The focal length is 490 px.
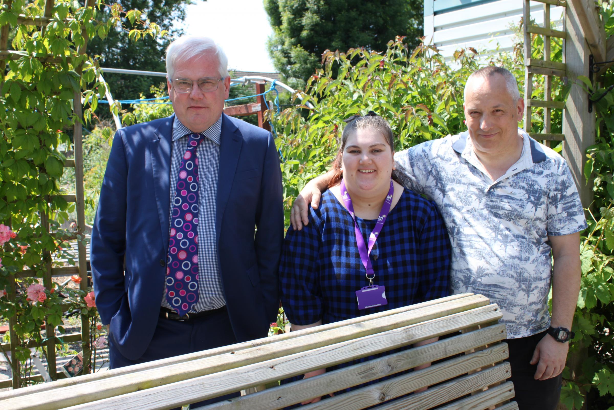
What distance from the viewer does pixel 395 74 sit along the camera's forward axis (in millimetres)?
2961

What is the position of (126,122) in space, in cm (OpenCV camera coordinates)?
(-134, -61, 365)

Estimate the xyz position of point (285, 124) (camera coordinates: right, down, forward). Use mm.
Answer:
(-145, -556, 3389)

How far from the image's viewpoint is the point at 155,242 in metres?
1.82

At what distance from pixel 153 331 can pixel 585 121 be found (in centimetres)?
262

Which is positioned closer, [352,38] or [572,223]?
[572,223]

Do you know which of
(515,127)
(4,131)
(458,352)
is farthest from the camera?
(4,131)

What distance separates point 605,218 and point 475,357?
1341mm

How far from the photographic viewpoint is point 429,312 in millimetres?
1696

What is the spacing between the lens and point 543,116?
316 cm

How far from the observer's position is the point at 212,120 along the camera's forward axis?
1.90 metres

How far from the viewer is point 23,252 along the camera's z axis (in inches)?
109

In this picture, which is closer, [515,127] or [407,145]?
[515,127]

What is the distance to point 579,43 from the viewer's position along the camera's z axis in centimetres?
287

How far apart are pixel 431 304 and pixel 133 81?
25.6 m

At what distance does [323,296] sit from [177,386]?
0.80m

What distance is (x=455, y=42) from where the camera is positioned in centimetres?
708

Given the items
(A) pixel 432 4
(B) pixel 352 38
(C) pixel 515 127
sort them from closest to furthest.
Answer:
(C) pixel 515 127 < (A) pixel 432 4 < (B) pixel 352 38

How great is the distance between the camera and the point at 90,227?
5840mm

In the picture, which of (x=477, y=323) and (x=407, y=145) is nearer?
(x=477, y=323)

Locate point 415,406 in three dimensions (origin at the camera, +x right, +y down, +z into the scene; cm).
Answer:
(35, 65, 158)

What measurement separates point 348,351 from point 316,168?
1679 millimetres

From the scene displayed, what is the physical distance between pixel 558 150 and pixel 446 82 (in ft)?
2.74
